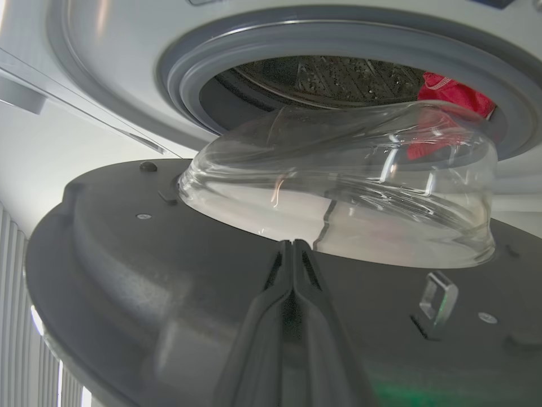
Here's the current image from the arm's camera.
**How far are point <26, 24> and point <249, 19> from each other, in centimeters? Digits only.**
11.1

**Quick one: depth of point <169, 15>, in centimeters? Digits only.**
13.0

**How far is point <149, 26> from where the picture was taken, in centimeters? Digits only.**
14.1

